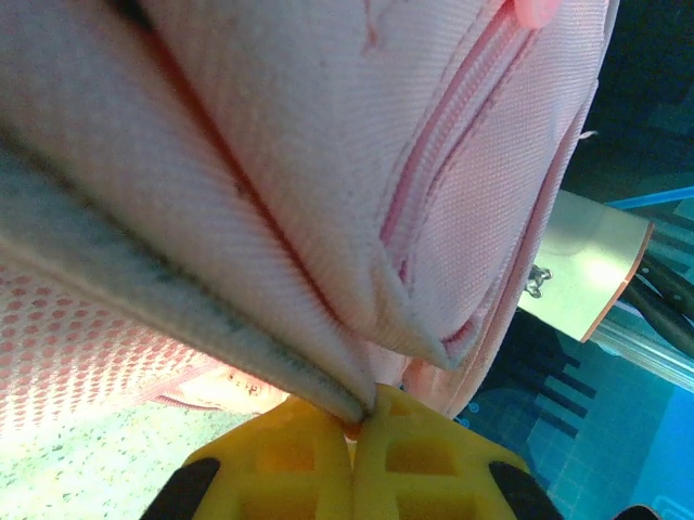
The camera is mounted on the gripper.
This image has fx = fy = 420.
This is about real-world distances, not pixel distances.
Operator: Measure how far the spot at pixel (163, 442) and the spot at pixel (144, 421) are from each other.
Robot: 1.2in
Operator: Are the camera and the spot at pixel (163, 442) less than 6in apart? Answer yes or no.
Robot: no
Operator: So how far away from us is the spot at pixel (324, 467) in this picture?
Robot: 2.4in
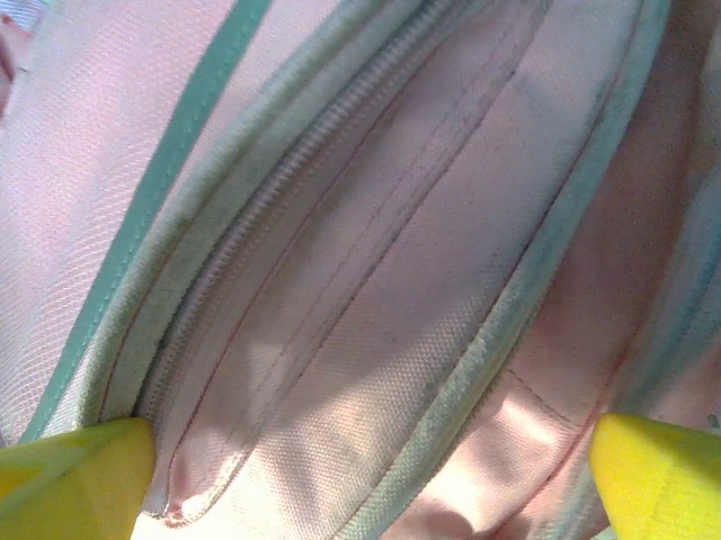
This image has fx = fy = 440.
Operator: Measure how far the spot at pixel (246, 327) and the spot at pixel (382, 162) are from each other.
Robot: 1.9in
Operator: Are the camera and the spot at pixel (291, 464) less than 7in apart? Answer yes or no.
Robot: yes
Operator: So how far away from us is the spot at pixel (479, 188) in this picture?
Robot: 3.7in
